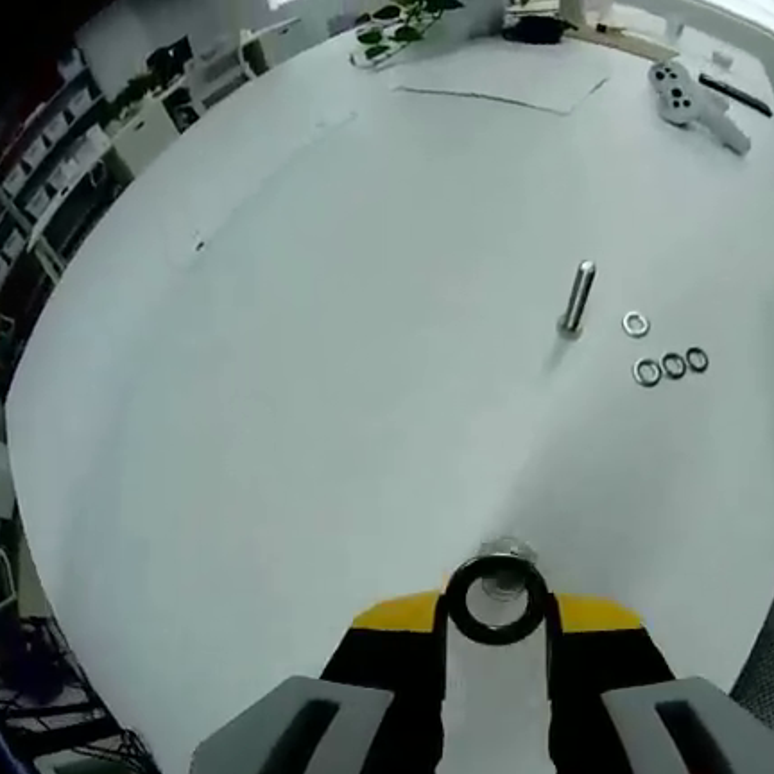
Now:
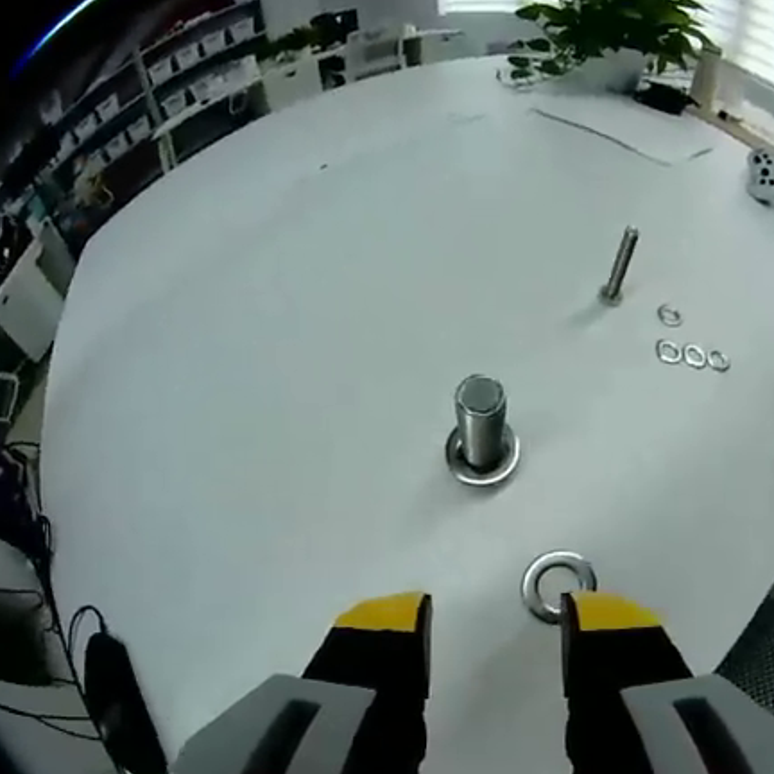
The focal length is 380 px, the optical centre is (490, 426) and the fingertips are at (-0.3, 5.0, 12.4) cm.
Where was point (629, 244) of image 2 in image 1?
[586, 281]
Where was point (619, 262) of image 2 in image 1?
[575, 297]
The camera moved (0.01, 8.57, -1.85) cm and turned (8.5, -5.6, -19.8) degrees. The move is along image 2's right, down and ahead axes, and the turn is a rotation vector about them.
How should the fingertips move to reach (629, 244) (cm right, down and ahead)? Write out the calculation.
Same point in image 1: (586, 281)
Lens distortion: too large to triangulate
Depth ≈ 20.0 cm
Right of the camera ≈ 8.5 cm
Down from the camera ≈ -11.0 cm
Offset = (right, down, depth) - fingertips = (8.5, -11.0, 20.0) - (-0.3, 5.0, 12.4) = (8.8, -16.0, 7.6) cm
Between the fingers? no
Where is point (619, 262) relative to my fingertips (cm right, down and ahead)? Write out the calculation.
Same point in image 1: (575, 297)
Lens distortion: too large to triangulate
Depth ≈ 21.6 cm
Right of the camera ≈ 8.2 cm
Down from the camera ≈ -10.4 cm
Offset = (right, down, depth) - fingertips = (8.2, -10.4, 21.6) - (-0.3, 5.0, 12.4) = (8.5, -15.4, 9.2) cm
Between the fingers? no
